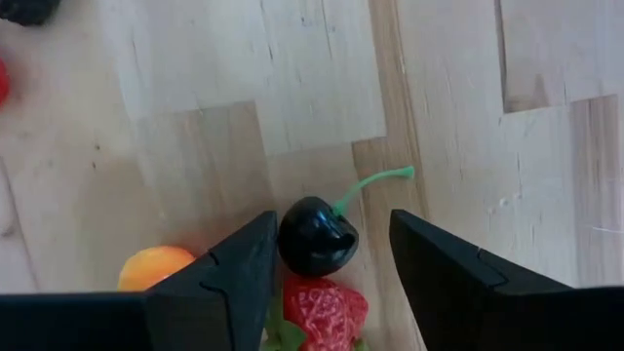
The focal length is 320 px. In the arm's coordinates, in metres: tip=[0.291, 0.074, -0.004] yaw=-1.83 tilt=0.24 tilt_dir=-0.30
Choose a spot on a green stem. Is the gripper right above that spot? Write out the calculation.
Green stem: pixel (371, 179)
Where the gripper would land: (341, 229)
Offset right in the picture ≈ 0.012 m
Offset up in the picture ≈ 0.016 m
Picture right, in the arm's axes = (cos(yaw), sin(yaw)) = (cos(-1.83), sin(-1.83)) = (-0.256, -0.967)
Picture up, in the arm's axes = (-sin(yaw), cos(yaw)) = (0.967, -0.256)
Move = offset right × picture right + offset up × picture up = 0.012 × (-0.256, -0.967) + 0.016 × (0.967, -0.256) = (0.012, -0.016) m
Target = tip + move = (0.291, 0.074) + (0.012, -0.016) = (0.303, 0.058) m
Length of the move = √(0.012² + (-0.016)²) = 0.02000 m
Lined up (within 0.02 m)? 0.02000 ≥ 0.02, so no
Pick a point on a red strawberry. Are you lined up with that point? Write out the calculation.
Red strawberry: pixel (327, 302)
Where the gripper would land: (341, 229)
Offset right in the picture ≈ -0.005 m
Offset up in the picture ≈ -0.023 m
Picture right, in the arm's axes = (cos(yaw), sin(yaw)) = (cos(-1.83), sin(-1.83)) = (-0.256, -0.967)
Picture up, in the arm's axes = (-sin(yaw), cos(yaw)) = (0.967, -0.256)
Move = offset right × picture right + offset up × picture up = -0.005 × (-0.256, -0.967) + (-0.023) × (0.967, -0.256) = (-0.021, 0.011) m
Target = tip + move = (0.291, 0.074) + (-0.021, 0.011) = (0.270, 0.085) m
Length of the move = √((-0.021)² + 0.011²) = 0.024 m
Lined up (within 0.02 m)? 0.024 ≥ 0.02, so no
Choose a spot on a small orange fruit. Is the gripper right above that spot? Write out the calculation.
Small orange fruit: pixel (155, 265)
Where the gripper would land: (341, 229)
Offset right in the picture ≈ -0.060 m
Offset up in the picture ≈ -0.010 m
Picture right, in the arm's axes = (cos(yaw), sin(yaw)) = (cos(-1.83), sin(-1.83)) = (-0.256, -0.967)
Picture up, in the arm's axes = (-sin(yaw), cos(yaw)) = (0.967, -0.256)
Move = offset right × picture right + offset up × picture up = -0.060 × (-0.256, -0.967) + (-0.010) × (0.967, -0.256) = (0.006, 0.061) m
Target = tip + move = (0.291, 0.074) + (0.006, 0.061) = (0.297, 0.135) m
Length of the move = √(0.006² + 0.061²) = 0.061 m
Lined up (within 0.02 m)? 0.061 ≥ 0.02, so no
